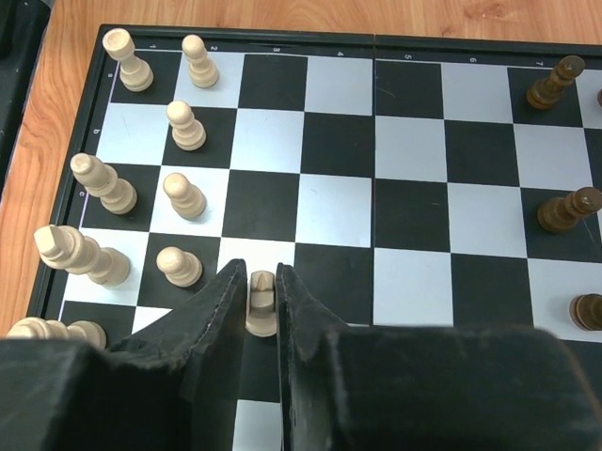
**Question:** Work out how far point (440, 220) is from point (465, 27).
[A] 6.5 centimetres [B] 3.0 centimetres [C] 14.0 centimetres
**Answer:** [C]

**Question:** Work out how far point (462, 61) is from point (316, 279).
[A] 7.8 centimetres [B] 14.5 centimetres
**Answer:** [B]

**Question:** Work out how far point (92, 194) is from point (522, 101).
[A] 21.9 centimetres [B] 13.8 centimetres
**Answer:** [A]

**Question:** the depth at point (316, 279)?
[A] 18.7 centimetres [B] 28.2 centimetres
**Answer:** [A]

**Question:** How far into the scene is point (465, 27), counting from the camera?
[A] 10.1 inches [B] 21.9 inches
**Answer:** [A]

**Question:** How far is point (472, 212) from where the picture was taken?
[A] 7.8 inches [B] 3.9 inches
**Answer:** [A]

